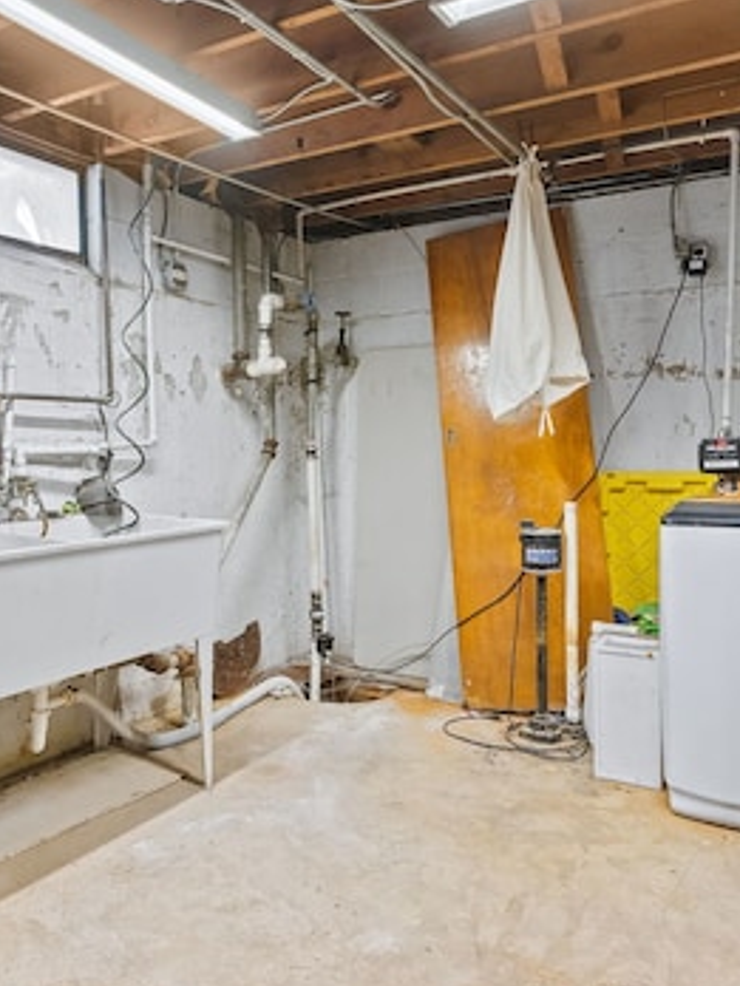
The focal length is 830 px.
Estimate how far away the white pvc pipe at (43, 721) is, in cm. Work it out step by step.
Edges: (45, 687), (37, 755)
Actual span ≈ 22.3 cm
Span in pixels = √((45 − 37)² + (755 − 687)²) = 68 px
Depth = focal length × actual span ÷ span in pixels = 830 × 22.3 ÷ 68 = 272.2 cm
